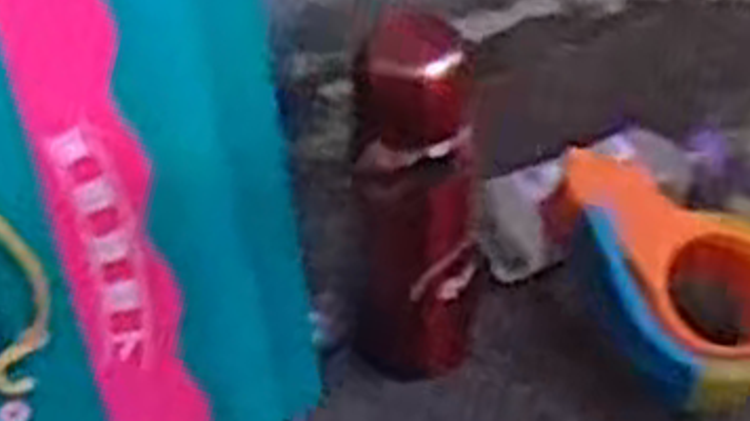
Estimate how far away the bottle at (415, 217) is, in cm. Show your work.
Opposite edges: (410, 9), (417, 379)
Actual span ≈ 20.9 cm
Span in pixels = √((417 - 410)² + (379 - 9)²) = 370 px
Focal length ≈ 1650 px
Depth = focal length · actual span / span in pixels = 1650 · 20.9 / 370 = 93.2 cm
